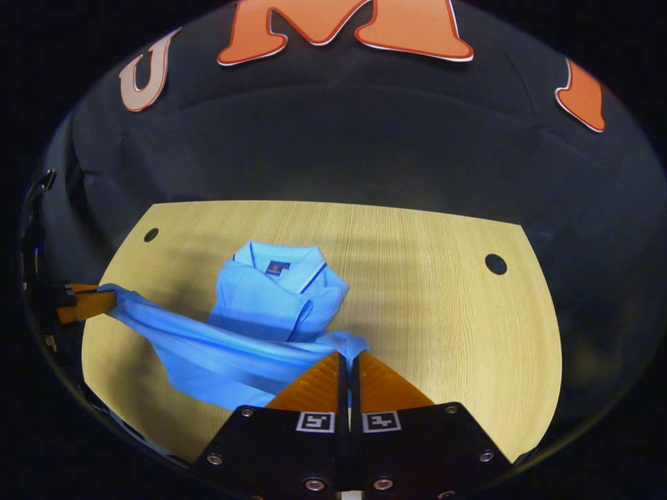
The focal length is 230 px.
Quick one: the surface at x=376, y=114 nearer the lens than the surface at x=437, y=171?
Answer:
Yes
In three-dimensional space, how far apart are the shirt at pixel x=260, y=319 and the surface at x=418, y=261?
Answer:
11.7 inches
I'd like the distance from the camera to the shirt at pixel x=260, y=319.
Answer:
12.5 inches
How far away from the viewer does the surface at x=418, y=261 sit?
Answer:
15.5 inches
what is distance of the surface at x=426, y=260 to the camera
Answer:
15.5 inches
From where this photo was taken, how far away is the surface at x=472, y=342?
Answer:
10.7 inches
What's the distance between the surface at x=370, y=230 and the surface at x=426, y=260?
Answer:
5.3 inches
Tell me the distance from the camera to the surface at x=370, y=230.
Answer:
17.8 inches
